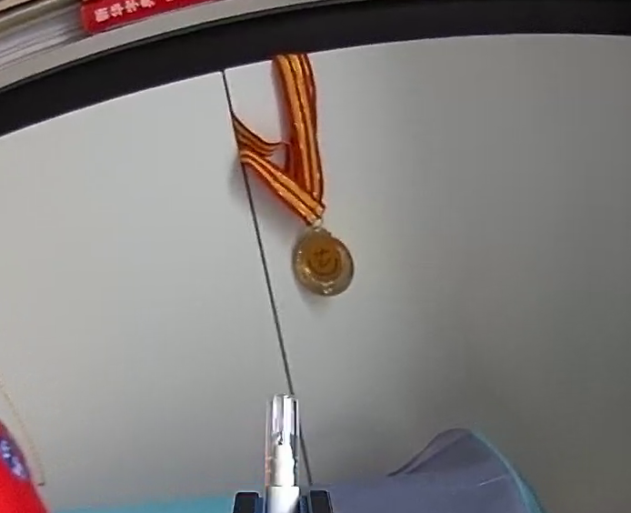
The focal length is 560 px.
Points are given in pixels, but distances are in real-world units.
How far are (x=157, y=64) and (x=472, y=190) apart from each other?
32.6 centimetres

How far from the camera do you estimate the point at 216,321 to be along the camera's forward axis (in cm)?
56.8

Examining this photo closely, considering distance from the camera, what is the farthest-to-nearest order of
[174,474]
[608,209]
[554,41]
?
1. [174,474]
2. [608,209]
3. [554,41]

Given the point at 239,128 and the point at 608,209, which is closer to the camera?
the point at 239,128

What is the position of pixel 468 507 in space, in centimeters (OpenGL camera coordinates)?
(10.9, -16.8, -34.8)

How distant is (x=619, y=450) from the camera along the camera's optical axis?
0.646 meters

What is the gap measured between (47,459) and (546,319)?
625mm

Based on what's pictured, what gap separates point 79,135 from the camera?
50.4cm

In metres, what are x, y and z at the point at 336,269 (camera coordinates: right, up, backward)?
(0.020, -0.012, -0.533)

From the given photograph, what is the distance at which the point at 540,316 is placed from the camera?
22.87 inches

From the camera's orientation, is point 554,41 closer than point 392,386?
Yes

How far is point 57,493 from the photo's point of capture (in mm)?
632

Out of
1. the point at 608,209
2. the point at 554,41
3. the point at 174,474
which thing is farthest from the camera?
the point at 174,474

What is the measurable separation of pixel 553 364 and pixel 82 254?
531 millimetres

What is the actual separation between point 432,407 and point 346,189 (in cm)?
26.6

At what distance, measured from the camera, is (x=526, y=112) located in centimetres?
51.6

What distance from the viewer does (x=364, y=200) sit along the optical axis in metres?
0.537

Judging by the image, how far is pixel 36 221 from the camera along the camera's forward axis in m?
0.526

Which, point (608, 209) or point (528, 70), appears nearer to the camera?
point (528, 70)

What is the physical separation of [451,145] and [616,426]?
426 mm

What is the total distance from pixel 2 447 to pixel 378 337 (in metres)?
0.387

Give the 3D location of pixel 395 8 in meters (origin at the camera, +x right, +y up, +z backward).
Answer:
(0.079, 0.243, -0.506)

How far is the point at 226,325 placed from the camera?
57.0cm
